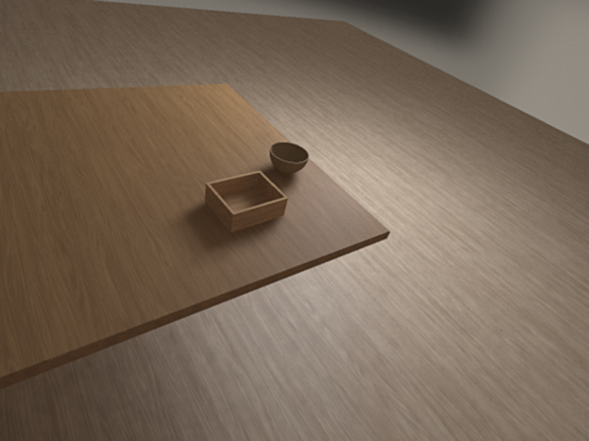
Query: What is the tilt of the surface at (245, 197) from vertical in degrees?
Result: approximately 90 degrees
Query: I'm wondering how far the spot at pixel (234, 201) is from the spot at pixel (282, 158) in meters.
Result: approximately 0.272 metres
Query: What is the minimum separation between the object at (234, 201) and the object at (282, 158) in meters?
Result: approximately 0.085 metres
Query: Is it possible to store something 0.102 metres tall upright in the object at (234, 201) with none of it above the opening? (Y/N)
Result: N
